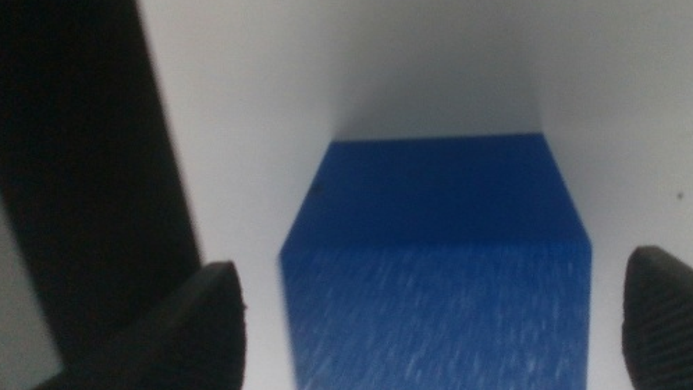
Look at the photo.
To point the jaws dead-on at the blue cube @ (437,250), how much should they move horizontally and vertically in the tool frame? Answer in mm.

2 millimeters left, 22 millimeters up

